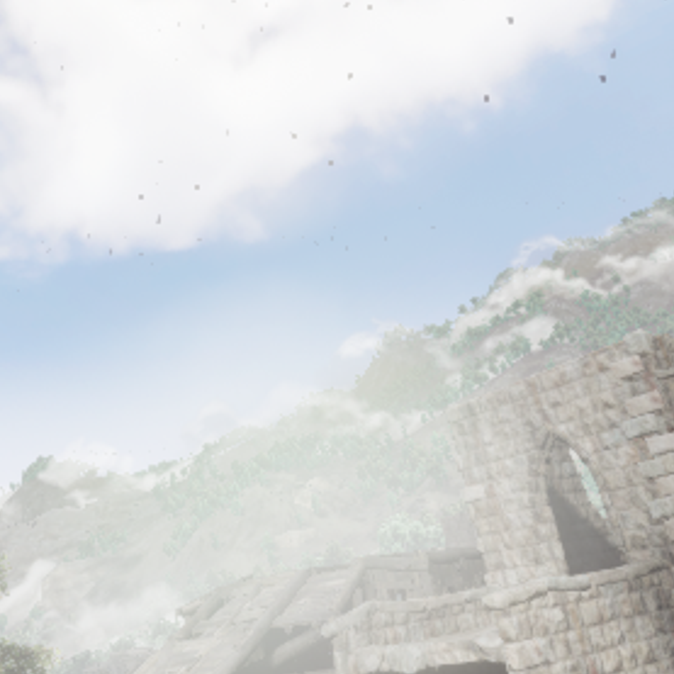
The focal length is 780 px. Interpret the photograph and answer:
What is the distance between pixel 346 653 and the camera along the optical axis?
1589 cm

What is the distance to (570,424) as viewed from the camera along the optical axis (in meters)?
19.0

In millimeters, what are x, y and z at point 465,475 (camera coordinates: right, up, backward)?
(3245, -3579, -21358)

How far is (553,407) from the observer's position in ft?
63.5

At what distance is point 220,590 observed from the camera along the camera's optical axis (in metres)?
30.8

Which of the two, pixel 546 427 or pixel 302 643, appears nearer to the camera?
pixel 546 427

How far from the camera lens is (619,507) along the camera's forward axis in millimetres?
17980

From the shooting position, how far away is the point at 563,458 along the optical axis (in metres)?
23.7

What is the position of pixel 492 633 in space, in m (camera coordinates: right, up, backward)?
(2.61, -5.13, -14.53)

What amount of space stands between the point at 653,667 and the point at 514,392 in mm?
6597

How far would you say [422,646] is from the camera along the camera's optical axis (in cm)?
1505

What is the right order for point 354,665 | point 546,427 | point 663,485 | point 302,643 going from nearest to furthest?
point 354,665, point 663,485, point 546,427, point 302,643

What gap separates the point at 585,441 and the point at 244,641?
12806 mm

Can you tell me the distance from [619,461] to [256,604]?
48.6 ft

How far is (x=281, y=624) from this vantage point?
2559cm

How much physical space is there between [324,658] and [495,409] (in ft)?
39.7

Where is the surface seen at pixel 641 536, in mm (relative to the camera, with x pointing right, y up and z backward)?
(6250, -4116, -17587)

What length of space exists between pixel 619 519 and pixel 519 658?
5402 mm

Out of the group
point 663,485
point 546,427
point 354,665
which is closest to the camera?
point 354,665

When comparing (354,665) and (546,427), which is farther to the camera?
(546,427)

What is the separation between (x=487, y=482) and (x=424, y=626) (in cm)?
484

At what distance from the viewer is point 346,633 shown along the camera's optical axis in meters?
16.0
